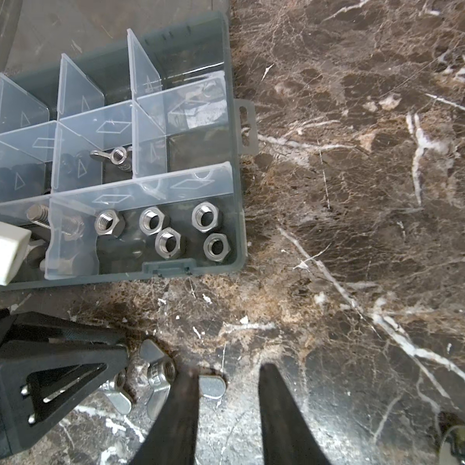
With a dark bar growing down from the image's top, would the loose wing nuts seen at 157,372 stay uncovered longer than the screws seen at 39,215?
yes
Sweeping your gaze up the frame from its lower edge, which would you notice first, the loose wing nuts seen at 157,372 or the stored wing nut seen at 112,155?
the loose wing nuts
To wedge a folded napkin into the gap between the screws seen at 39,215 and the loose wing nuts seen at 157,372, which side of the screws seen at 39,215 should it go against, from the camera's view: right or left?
right
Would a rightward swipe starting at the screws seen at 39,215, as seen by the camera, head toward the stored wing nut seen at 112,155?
yes
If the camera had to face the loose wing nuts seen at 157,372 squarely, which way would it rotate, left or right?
left
